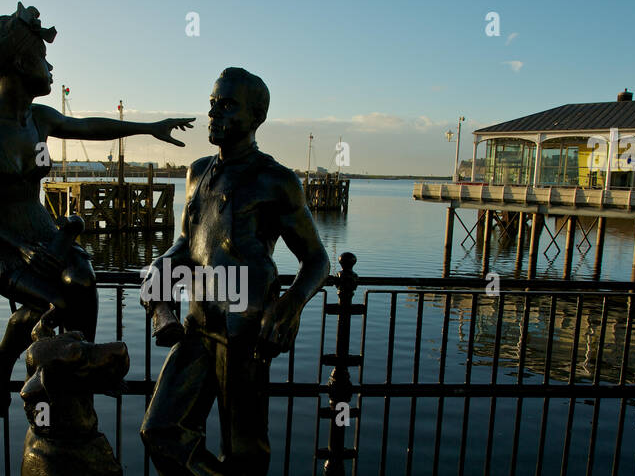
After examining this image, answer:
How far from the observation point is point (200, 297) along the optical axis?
3512mm

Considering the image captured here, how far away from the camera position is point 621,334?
22.0 meters

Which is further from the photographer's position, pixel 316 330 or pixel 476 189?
pixel 476 189

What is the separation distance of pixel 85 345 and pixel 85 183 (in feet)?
154

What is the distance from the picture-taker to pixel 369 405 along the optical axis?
14.2 meters

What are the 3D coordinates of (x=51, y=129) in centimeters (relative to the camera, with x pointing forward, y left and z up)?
(389, 151, 62)

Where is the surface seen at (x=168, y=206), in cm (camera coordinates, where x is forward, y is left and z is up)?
(4698, 1009, 216)

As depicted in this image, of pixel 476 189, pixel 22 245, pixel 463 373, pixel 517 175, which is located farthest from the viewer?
pixel 517 175

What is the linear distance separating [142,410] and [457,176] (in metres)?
50.9

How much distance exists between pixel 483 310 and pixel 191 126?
2368cm

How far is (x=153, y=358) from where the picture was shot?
1556 cm

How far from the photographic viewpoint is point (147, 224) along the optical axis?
4558 cm

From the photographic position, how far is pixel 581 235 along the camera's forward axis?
70.2 m

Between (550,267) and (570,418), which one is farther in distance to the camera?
(550,267)

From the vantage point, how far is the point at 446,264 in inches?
1463

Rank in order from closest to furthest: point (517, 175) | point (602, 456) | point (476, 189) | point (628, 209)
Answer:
point (602, 456), point (628, 209), point (476, 189), point (517, 175)

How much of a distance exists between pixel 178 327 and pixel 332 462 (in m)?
1.63

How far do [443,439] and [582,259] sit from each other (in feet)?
113

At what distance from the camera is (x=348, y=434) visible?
38.0 ft

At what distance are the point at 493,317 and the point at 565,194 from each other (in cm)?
1399

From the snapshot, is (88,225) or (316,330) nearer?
(316,330)

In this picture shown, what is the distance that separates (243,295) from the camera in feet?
11.3

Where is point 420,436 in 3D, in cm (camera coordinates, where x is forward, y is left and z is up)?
(1278, -183, -359)
